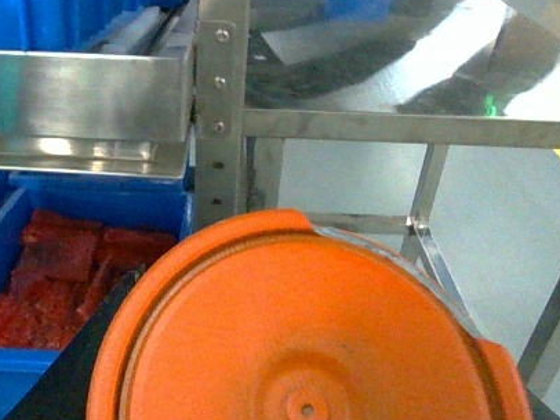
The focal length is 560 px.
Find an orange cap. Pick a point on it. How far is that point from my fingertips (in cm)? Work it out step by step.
Where the fingertips would meet: at (251, 287), depth ≈ 10.1 cm
Orange cap: at (308, 365), depth ≈ 6.6 cm
Ahead = object depth - fingertip depth = 6.6 - 10.1 = -3.5 cm
Right of the fingertips ≈ 0.4 cm
Down from the fingertips ≈ 0.1 cm
Distance = sqrt(ahead^2 + right^2 + down^2) = sqrt((-3.5)^2 + 0.4^2 + 0.1^2) = 3.5 cm
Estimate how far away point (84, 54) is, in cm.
42.0
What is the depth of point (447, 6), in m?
1.094
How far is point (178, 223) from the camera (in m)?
1.091
